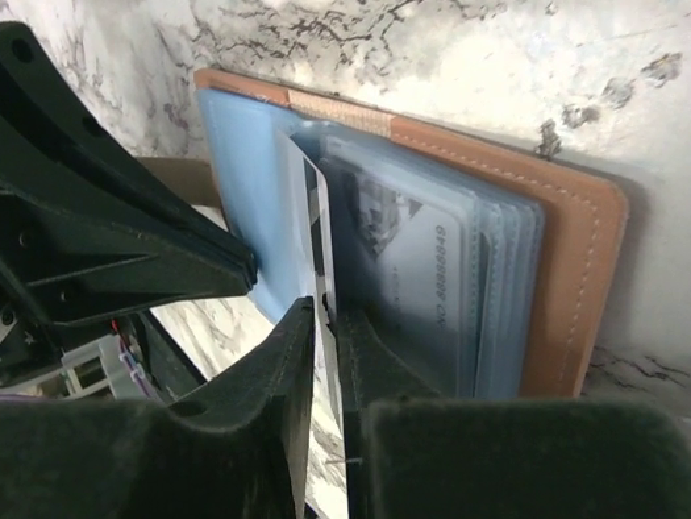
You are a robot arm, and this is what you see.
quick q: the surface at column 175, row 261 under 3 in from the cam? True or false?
false

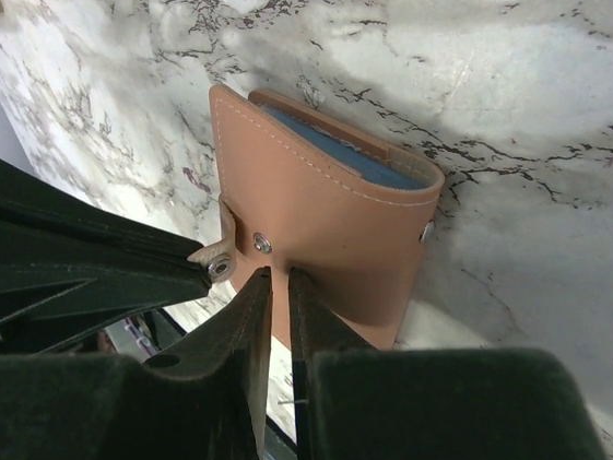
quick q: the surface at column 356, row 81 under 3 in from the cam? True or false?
false

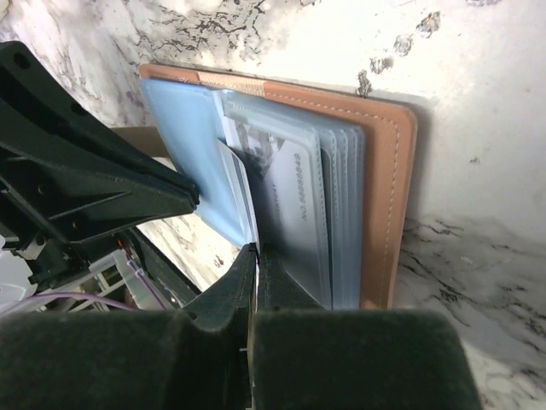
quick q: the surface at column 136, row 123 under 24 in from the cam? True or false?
true

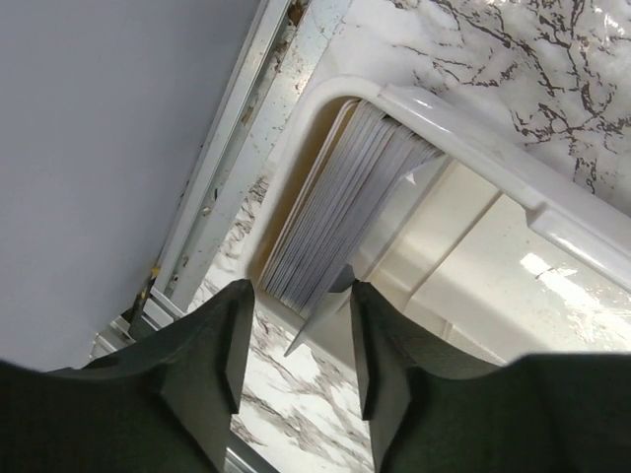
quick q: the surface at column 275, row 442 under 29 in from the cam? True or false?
true

